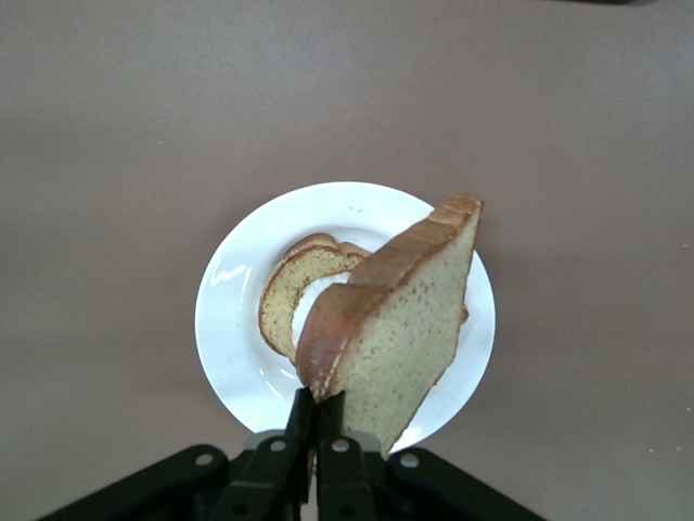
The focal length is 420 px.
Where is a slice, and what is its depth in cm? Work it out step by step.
Location: (317, 257)
Edge pixels: (265, 341), (334, 241)
Span in the image = sqrt((334 - 265)^2 + (341 - 241)^2) = 121 px
Physical span: about 9.8 cm
Distance = focal length * physical span / span in the image = 420 * 9.8 / 121 = 34.0 cm
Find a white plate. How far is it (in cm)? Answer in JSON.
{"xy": [254, 380], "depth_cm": 34.2}
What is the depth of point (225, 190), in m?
0.322
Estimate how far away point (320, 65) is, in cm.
30.3
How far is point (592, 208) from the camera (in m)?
0.334
